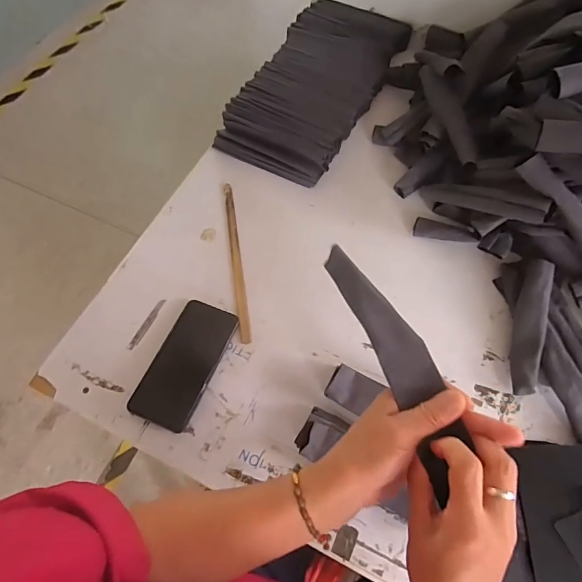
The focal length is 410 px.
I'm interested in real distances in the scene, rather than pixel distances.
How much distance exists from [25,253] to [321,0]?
134.2 cm

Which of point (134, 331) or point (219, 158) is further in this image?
point (219, 158)

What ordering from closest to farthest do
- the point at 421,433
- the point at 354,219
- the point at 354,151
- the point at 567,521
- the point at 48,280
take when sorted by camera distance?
the point at 421,433
the point at 567,521
the point at 354,219
the point at 354,151
the point at 48,280

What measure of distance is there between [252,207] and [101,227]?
1170 millimetres

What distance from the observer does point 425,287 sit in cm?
60.6

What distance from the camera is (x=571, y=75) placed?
477 millimetres

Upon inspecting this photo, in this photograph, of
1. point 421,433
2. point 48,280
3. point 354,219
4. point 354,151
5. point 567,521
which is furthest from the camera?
point 48,280

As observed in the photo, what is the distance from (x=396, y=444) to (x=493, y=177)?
16.97 inches

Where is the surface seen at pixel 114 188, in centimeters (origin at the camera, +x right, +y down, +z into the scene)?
(-71.9, -42.0, 167.6)

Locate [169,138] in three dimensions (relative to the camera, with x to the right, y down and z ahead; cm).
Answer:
(-59.2, -74.1, 199.7)

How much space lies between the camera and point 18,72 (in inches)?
86.18

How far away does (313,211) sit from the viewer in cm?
64.8

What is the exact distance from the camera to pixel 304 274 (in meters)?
0.602

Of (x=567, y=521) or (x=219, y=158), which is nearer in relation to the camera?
(x=567, y=521)

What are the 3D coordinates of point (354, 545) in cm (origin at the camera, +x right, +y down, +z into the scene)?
(7.2, 28.6, 46.2)

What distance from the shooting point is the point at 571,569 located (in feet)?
1.430

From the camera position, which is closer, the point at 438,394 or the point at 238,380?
the point at 438,394

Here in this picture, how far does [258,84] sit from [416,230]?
0.364 meters

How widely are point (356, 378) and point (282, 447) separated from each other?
122 mm

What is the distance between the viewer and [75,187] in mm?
1647

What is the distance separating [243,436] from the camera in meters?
0.507

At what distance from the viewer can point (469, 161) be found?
23.18 inches

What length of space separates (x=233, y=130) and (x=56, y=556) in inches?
23.94
